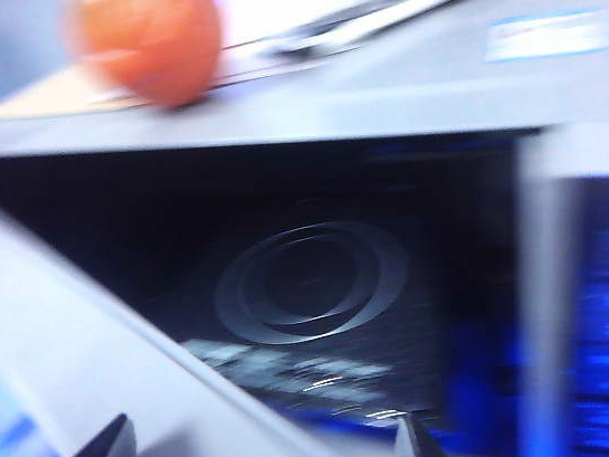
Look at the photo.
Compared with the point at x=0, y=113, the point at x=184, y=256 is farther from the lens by 198 mm.
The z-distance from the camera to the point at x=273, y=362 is 398 mm.
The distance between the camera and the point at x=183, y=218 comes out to 525 mm.
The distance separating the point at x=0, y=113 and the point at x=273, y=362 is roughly 255 mm.
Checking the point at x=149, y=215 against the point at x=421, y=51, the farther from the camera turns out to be the point at x=149, y=215.
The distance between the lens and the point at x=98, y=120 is 271 mm.
